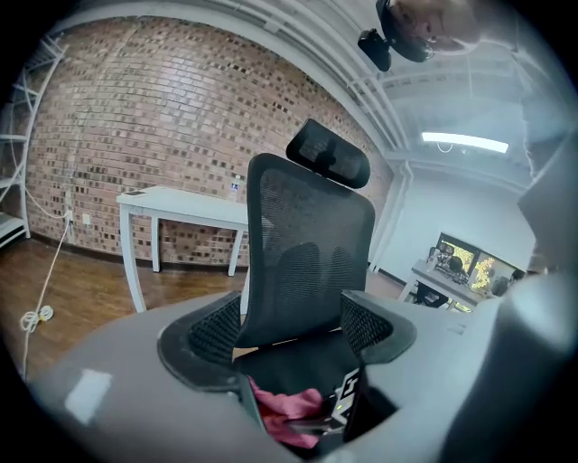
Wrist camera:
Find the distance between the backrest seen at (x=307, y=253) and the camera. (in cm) 36.5
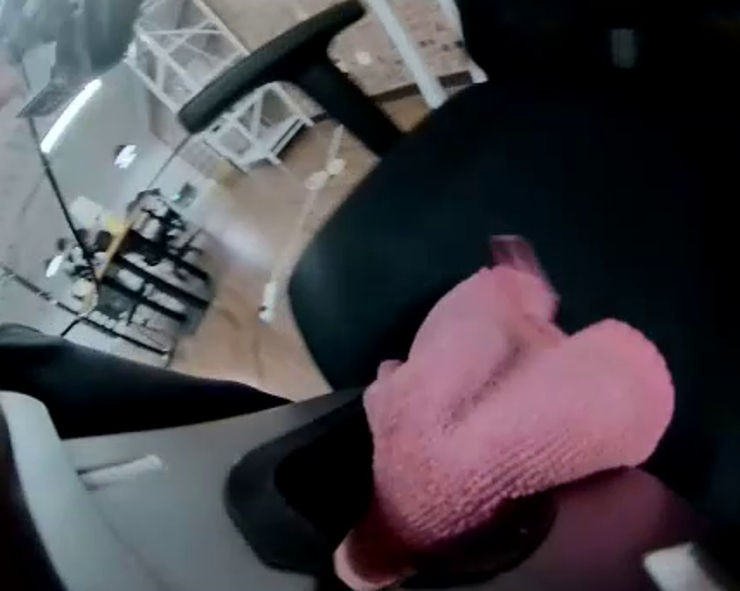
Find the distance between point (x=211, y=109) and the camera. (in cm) 17.6
